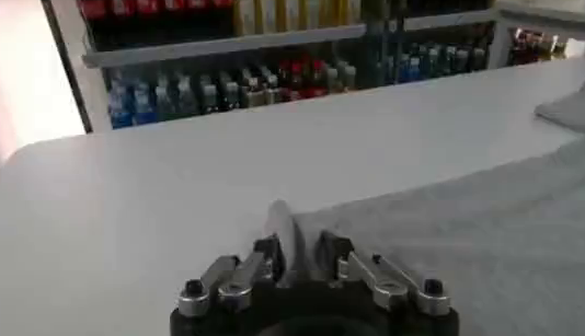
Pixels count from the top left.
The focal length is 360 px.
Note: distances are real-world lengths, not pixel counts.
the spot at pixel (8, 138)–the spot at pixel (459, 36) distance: 2.0 meters
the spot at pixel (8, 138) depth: 1.7 meters
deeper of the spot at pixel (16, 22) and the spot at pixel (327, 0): the spot at pixel (16, 22)
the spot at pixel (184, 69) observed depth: 1.1 meters
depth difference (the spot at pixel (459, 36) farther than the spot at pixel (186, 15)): 0.3 meters
